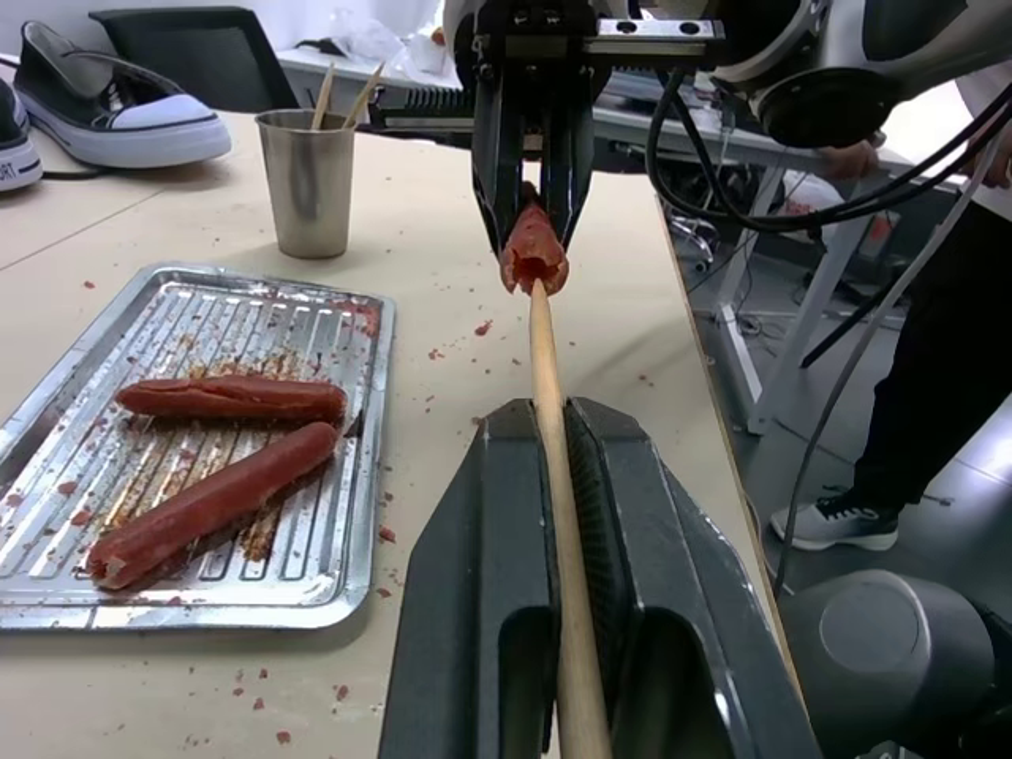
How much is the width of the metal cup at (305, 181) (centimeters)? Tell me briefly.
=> The metal cup at (305, 181) is roughly 5.3 cm across.
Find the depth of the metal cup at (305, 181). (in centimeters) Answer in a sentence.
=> The metal cup at (305, 181) lies at roughly 40.7 cm from the camera.
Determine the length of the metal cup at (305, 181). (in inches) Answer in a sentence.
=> The span of the metal cup at (305, 181) along its longest direction is 4.1 in.
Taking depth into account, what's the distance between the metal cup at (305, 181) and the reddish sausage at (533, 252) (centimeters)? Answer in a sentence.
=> The metal cup at (305, 181) and the reddish sausage at (533, 252) sit about 30.8 cm from each other.
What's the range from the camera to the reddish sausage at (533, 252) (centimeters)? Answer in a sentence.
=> From the viewpoint of this photo, the reddish sausage at (533, 252) is 15.0 cm away.
